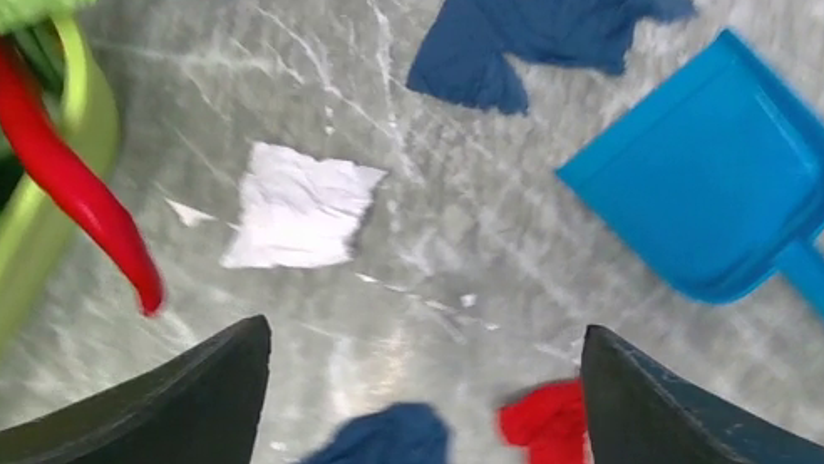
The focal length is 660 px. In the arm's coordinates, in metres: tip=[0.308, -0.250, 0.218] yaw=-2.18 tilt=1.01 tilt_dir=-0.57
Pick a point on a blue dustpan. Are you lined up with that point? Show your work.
Blue dustpan: pixel (719, 180)
Where the gripper would land if lowered straight down: (464, 342)
Offset right in the image ~ 0.136 m
Offset up in the image ~ 0.089 m
Image right, in the arm's axes = (cos(yaw), sin(yaw)) = (cos(-2.18), sin(-2.18)) = (-0.572, -0.820)
Image up, in the arm's axes = (-sin(yaw), cos(yaw)) = (0.820, -0.572)
Move = offset right * image right + offset up * image up = 0.136 * (-0.572, -0.820) + 0.089 * (0.820, -0.572) = (-0.005, -0.162) m
Goal = tip + move = (0.308, -0.250) + (-0.005, -0.162) = (0.303, -0.412) m
Length of the move = sqrt((-0.005)**2 + (-0.162)**2) = 0.162 m
Lined up (within 0.02 m)? 0.162 >= 0.02, so no
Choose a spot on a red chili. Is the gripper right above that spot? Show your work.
Red chili: pixel (57, 171)
Where the gripper would land if lowered straight down: (464, 342)
Offset right in the image ~ -0.158 m
Offset up in the image ~ 0.064 m
Image right, in the arm's axes = (cos(yaw), sin(yaw)) = (cos(-2.18), sin(-2.18)) = (-0.572, -0.820)
Image up, in the arm's axes = (-sin(yaw), cos(yaw)) = (0.820, -0.572)
Move = offset right * image right + offset up * image up = -0.158 * (-0.572, -0.820) + 0.064 * (0.820, -0.572) = (0.143, 0.093) m
Goal = tip + move = (0.308, -0.250) + (0.143, 0.093) = (0.451, -0.157) m
Length of the move = sqrt(0.143**2 + 0.093**2) = 0.171 m
Lined up (within 0.02 m)? 0.171 >= 0.02, so no
